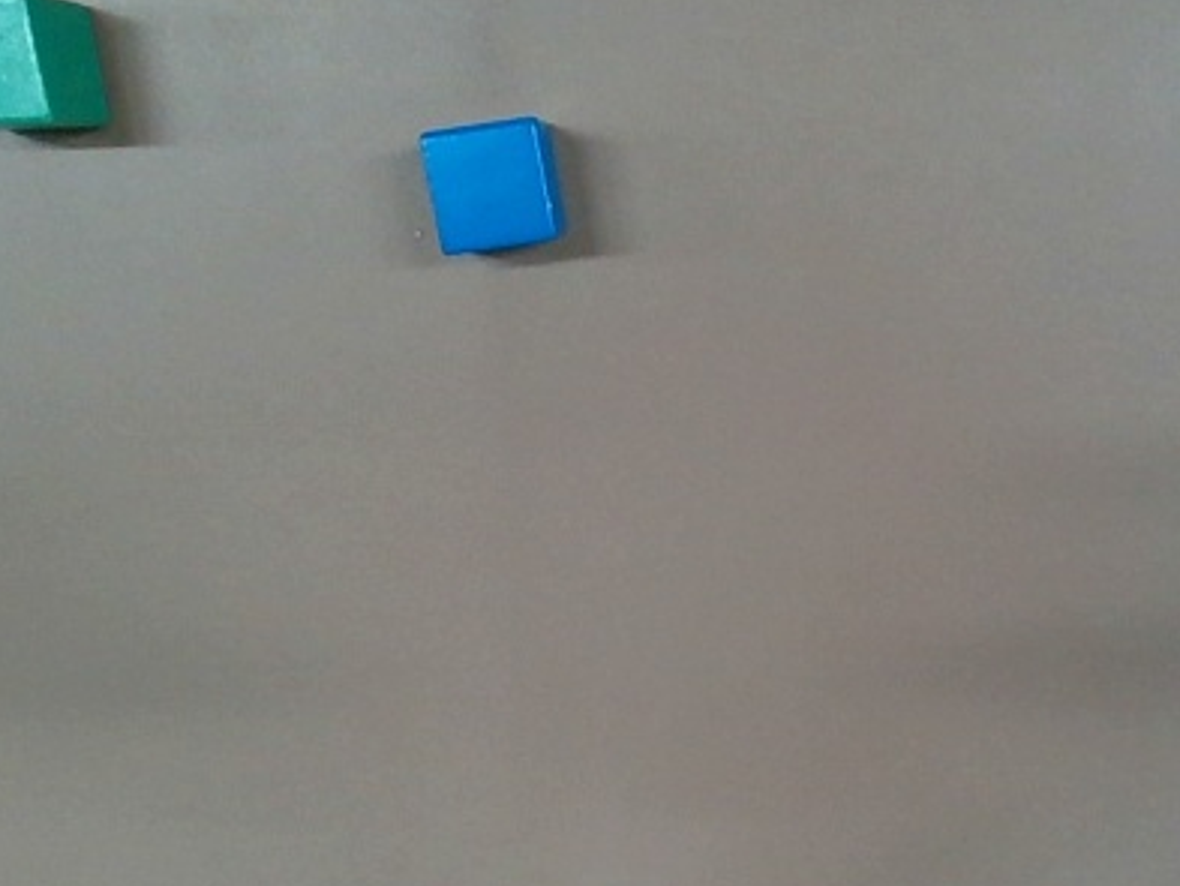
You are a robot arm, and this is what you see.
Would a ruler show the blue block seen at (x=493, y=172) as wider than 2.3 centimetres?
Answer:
yes
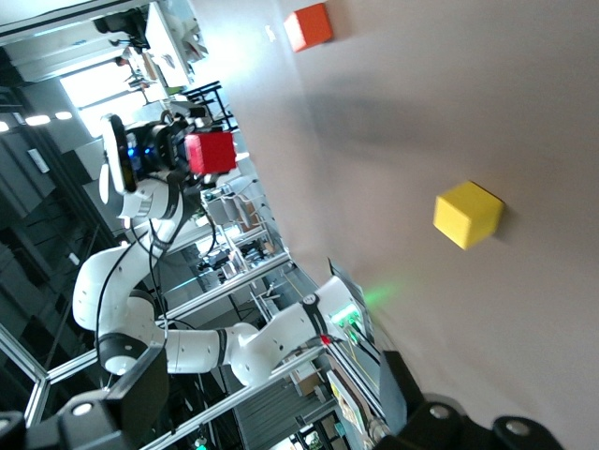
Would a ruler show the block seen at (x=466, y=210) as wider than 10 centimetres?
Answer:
no
